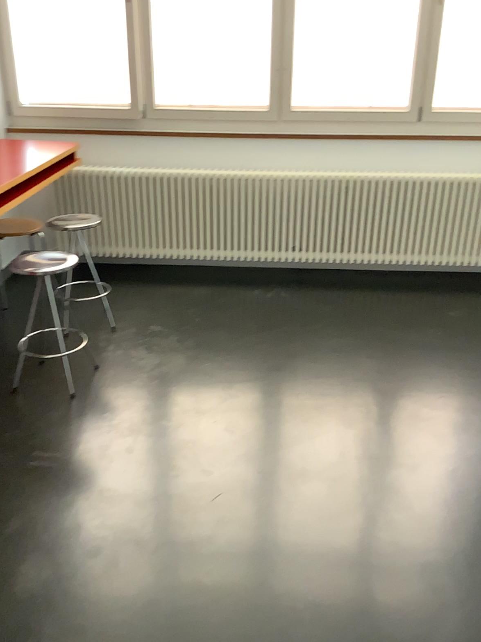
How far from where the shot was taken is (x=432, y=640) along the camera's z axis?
1803 mm

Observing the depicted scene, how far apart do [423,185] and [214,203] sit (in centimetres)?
136

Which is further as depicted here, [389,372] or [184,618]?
[389,372]

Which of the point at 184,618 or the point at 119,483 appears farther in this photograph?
the point at 119,483

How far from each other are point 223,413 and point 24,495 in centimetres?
91

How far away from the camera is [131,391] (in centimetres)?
302

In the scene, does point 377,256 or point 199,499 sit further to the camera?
point 377,256

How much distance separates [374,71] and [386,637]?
11.4 feet

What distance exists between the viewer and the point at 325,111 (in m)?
4.21

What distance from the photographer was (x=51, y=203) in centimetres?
434

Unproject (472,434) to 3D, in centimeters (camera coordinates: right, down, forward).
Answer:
(97, 47, 272)

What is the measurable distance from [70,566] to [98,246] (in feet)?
9.30

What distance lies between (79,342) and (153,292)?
2.57 feet

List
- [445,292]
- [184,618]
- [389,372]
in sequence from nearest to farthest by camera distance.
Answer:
1. [184,618]
2. [389,372]
3. [445,292]

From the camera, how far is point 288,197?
4277 millimetres

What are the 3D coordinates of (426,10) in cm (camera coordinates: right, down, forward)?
(112, -188, 393)

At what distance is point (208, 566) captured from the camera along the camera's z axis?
2038mm

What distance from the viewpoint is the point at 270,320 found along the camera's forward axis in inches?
147

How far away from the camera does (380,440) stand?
8.77 feet

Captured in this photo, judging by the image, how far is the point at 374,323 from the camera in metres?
3.69

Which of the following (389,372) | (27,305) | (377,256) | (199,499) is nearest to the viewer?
(199,499)

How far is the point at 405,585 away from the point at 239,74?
131 inches

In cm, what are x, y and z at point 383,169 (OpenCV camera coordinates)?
(92, -97, 420)
